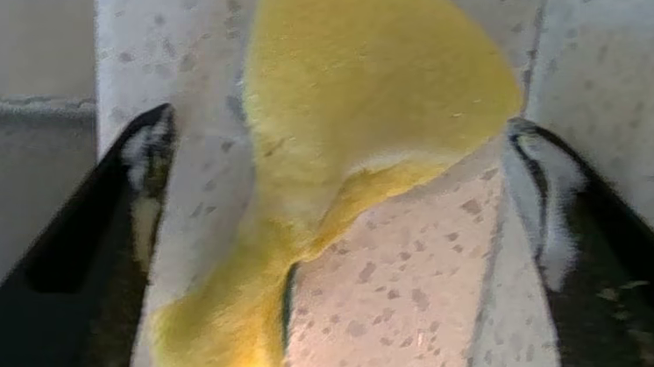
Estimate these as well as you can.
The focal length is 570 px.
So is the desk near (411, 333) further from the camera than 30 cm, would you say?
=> No.
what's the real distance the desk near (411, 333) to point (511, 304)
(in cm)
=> 2.7
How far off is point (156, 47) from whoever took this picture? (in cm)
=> 11.3
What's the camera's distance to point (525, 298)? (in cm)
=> 12.4
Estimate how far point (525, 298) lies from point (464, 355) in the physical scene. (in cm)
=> 3.3
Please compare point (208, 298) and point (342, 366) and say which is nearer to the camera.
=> point (208, 298)
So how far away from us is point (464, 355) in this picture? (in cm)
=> 14.9
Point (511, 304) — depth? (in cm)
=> 12.9
